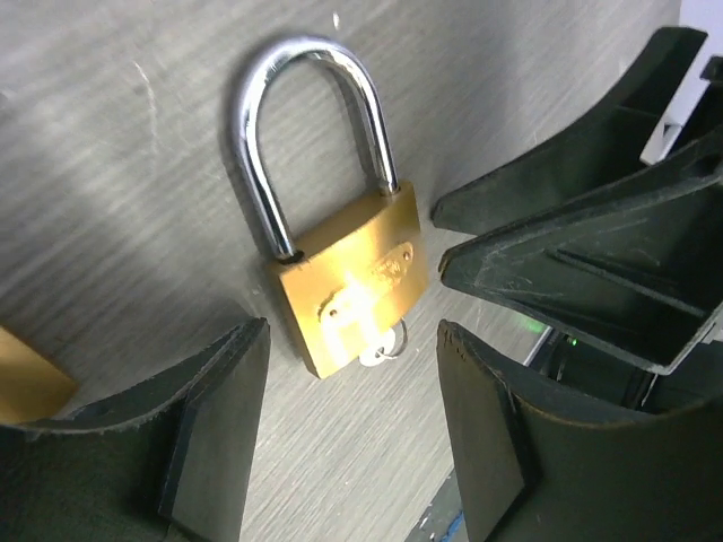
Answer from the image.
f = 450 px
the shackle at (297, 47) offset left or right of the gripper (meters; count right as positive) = -0.015
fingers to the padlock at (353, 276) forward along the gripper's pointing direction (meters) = 0.019
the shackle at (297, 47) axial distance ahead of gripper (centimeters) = 5.2
